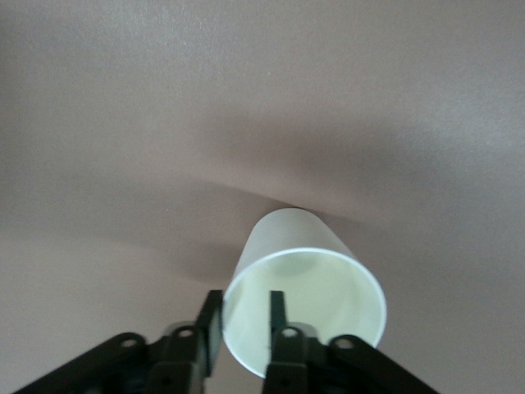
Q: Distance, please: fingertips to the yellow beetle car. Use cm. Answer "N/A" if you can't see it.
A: N/A
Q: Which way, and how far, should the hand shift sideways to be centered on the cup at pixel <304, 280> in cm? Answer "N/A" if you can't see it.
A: 3.7 cm right or so.
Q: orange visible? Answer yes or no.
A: no
